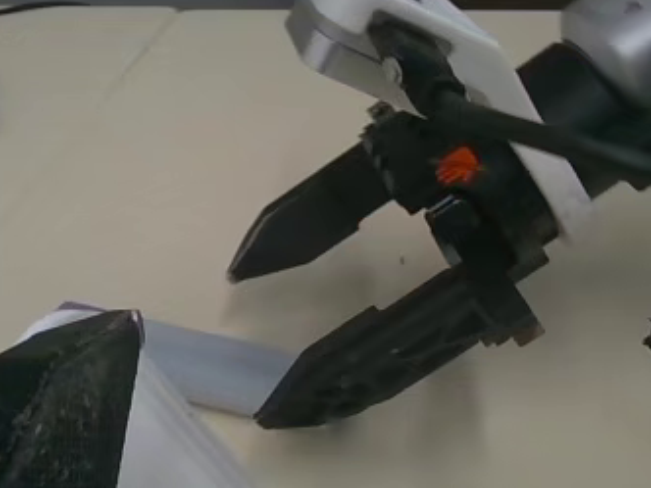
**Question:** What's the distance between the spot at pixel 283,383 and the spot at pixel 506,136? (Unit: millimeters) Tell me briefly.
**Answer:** Somewhere around 110 mm.

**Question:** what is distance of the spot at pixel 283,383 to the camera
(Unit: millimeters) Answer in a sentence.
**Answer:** I'd estimate 233 mm.

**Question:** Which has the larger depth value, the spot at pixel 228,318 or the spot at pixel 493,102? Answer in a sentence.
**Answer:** The spot at pixel 228,318 is the more distant one.

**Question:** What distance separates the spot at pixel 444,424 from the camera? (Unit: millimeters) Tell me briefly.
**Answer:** Depth: 253 mm.

